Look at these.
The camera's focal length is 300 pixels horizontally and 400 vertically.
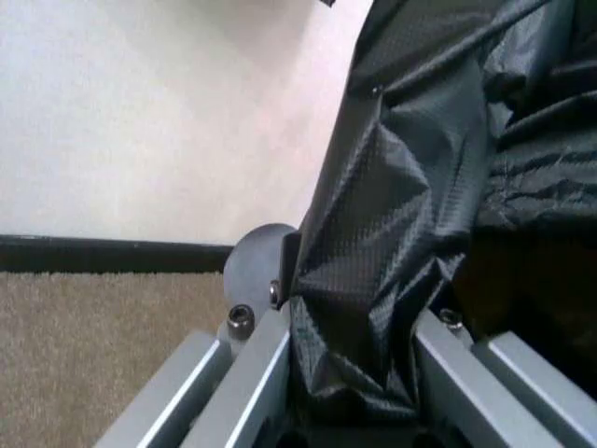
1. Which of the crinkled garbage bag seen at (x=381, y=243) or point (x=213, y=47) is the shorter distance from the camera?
the crinkled garbage bag seen at (x=381, y=243)
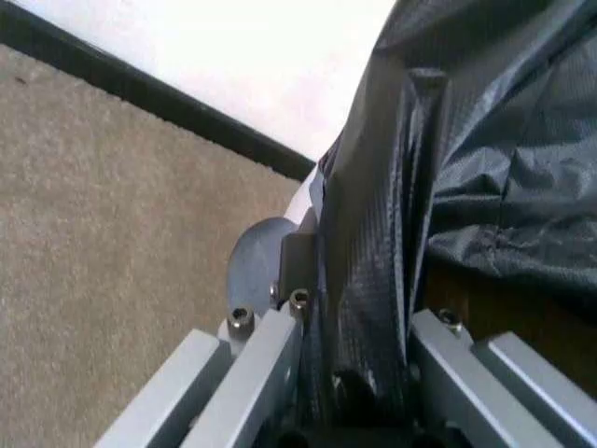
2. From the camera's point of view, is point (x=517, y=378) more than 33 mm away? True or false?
True
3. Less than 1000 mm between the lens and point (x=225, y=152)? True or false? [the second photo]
True
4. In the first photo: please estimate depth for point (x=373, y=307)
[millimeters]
77 mm from the camera.
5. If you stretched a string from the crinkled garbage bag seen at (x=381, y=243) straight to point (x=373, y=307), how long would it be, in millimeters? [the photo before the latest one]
Around 13 mm, point to point.
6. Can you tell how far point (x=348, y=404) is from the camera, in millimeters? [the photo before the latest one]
It's about 80 mm away.
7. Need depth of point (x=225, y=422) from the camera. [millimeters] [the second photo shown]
The camera is 59 mm from point (x=225, y=422).
